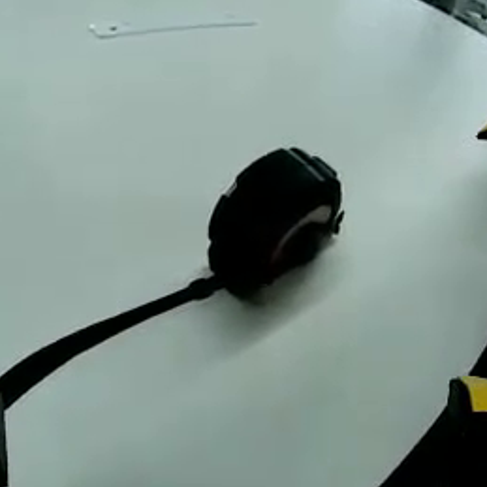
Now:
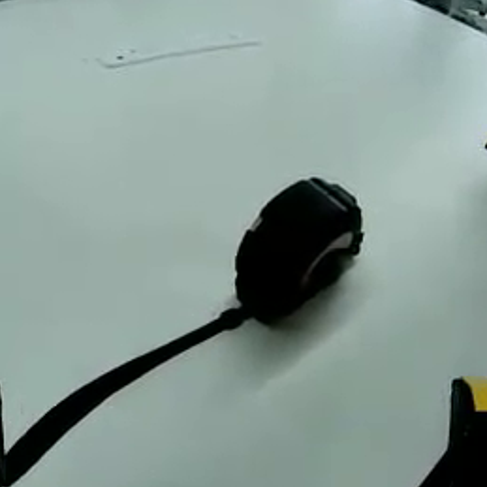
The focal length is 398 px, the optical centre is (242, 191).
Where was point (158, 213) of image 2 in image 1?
[139, 179]
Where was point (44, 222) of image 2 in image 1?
[23, 183]
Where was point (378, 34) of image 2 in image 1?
[378, 26]
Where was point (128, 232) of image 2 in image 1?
[107, 196]
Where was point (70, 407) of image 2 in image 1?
[32, 367]
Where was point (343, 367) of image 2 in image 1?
[316, 346]
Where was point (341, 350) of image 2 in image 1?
[315, 328]
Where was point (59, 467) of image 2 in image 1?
[16, 429]
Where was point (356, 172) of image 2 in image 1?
[344, 152]
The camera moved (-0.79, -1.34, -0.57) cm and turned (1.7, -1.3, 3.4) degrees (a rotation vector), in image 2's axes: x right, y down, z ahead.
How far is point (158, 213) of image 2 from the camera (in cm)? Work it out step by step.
Match in image 1: (139, 179)
Lens distortion: small
Without the rotation = (139, 179) rotated by (-1.7, 1.3, -3.4) degrees = (148, 197)
Disparity in y = 197 - 213 = -16 px
Pixels from centre = 197 - 191 = 6 px
Depth = (focal length * move down - pixels from centre * move ahead) / disparity = (398 * (-1.34) - 6 * (-0.57)) / (-16) = (-533.32 - (-3.42)) / (-16) = -529.9 / (-16) = 33.1 cm
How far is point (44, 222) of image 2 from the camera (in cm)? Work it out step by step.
Match in image 1: (23, 183)
Lens distortion: too large to triangulate
Depth by eye ≈ 29.5 cm
